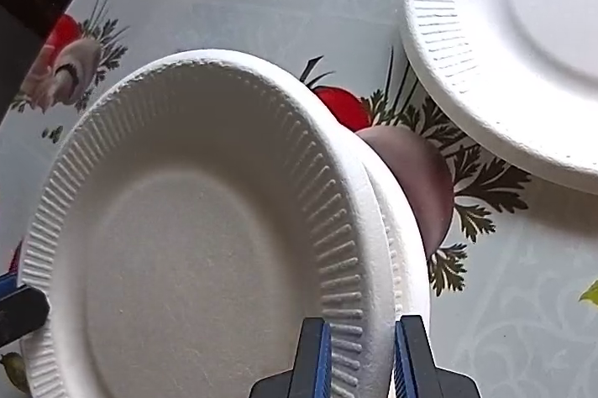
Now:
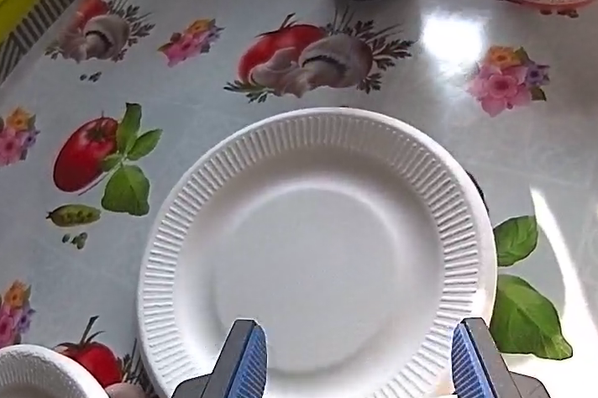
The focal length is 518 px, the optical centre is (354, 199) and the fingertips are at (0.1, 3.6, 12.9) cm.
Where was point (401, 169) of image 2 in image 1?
out of view
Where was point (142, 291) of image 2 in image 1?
[412, 0]
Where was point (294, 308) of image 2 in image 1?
out of view
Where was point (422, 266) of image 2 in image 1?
out of view
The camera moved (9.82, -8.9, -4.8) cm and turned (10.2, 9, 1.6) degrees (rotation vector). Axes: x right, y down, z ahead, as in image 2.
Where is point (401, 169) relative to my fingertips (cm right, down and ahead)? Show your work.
In image 1: out of view, so can't triangulate
Depth by eye ≈ 24.9 cm
Right of the camera = (x - centre x) · depth / focal length = (401 - 354) · 24.9 / 518 = 2.3 cm
Down from the camera = (y - centre y) · depth / focal length = (169 - 199) · 24.9 / 518 = -1.4 cm
From the fingertips = (right, down, depth) - fingertips = (2.3, -1.4, 24.9) - (0.1, 3.6, 12.9) = (2.2, -5.0, 12.0) cm
Between the fingers? no
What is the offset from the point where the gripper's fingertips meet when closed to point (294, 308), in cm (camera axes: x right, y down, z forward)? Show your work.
In image 1: out of view, so can't triangulate
Depth by eye ≈ 23.7 cm
Right of the camera = (x - centre x) · depth / focal length = (294 - 354) · 23.7 / 518 = -2.7 cm
Down from the camera = (y - centre y) · depth / focal length = (308 - 199) · 23.7 / 518 = 5.0 cm
From the fingertips = (right, down, depth) - fingertips = (-2.7, 5.0, 23.7) - (0.1, 3.6, 12.9) = (-2.8, 1.4, 10.8) cm
Between the fingers? no
